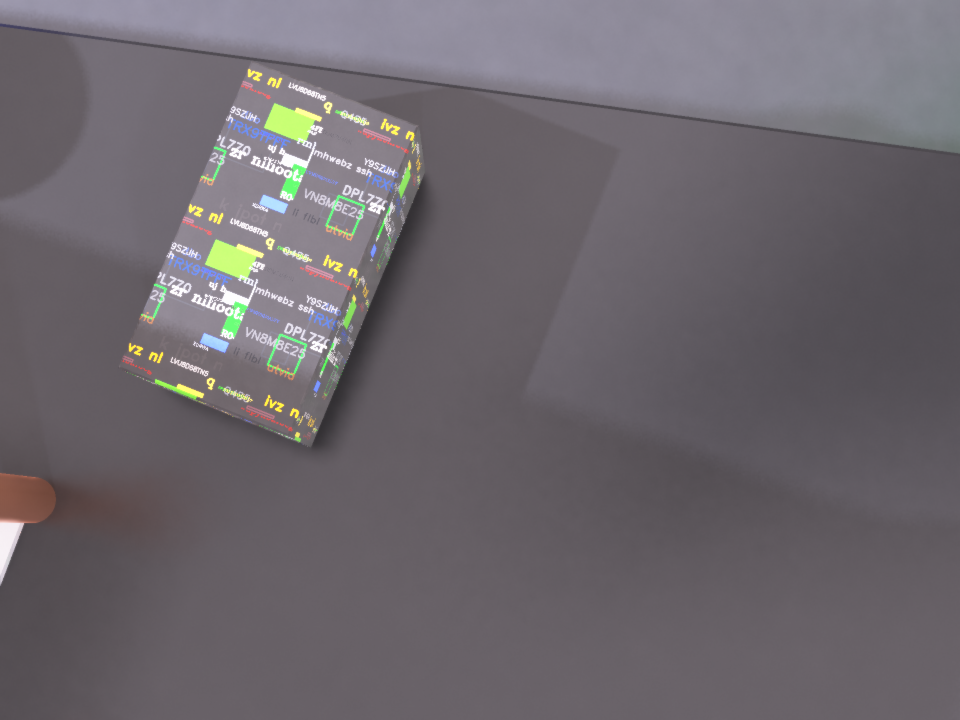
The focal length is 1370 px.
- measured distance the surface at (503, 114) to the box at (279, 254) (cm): 13
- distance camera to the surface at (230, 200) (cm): 52
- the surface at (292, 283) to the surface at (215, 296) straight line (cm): 3
